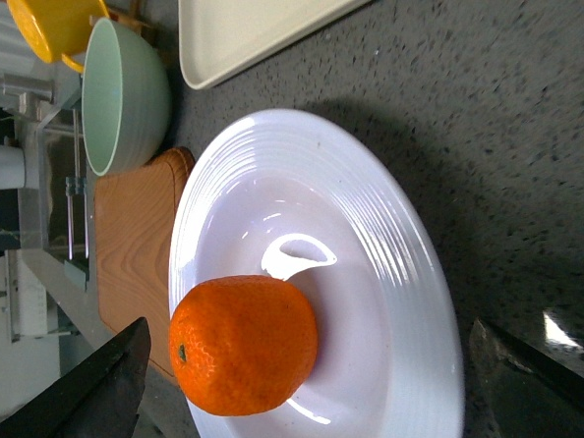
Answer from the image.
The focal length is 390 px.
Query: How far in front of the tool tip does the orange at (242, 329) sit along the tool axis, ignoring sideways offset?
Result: 53 mm
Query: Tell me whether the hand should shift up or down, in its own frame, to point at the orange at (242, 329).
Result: down
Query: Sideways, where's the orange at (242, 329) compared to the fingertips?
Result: left: 20 mm
